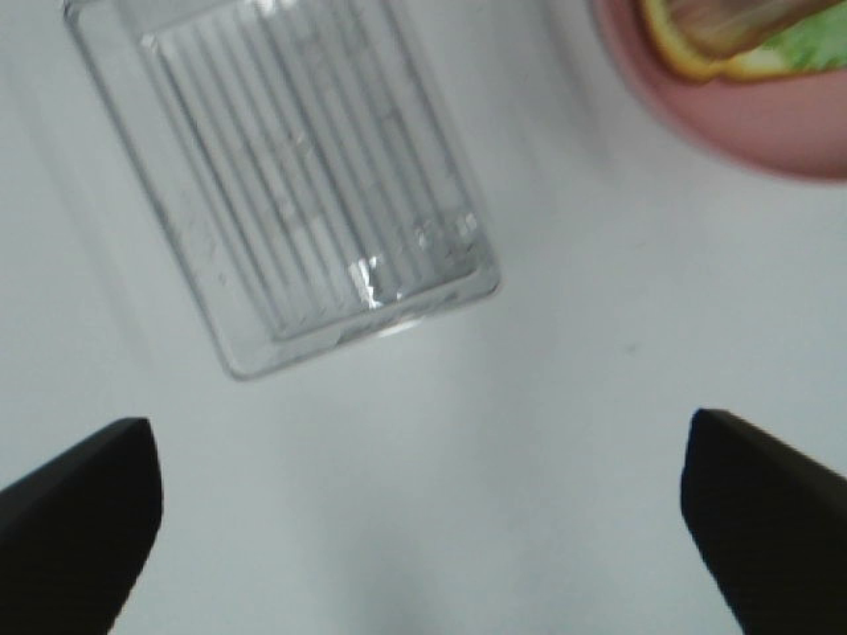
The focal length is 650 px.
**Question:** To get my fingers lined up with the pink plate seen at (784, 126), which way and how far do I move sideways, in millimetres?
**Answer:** Right: 175 mm

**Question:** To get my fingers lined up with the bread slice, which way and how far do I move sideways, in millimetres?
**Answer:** Right: 160 mm

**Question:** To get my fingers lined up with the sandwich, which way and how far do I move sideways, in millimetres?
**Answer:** Right: 143 mm

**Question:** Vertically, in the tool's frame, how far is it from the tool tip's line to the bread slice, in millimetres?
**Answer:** Up: 64 mm

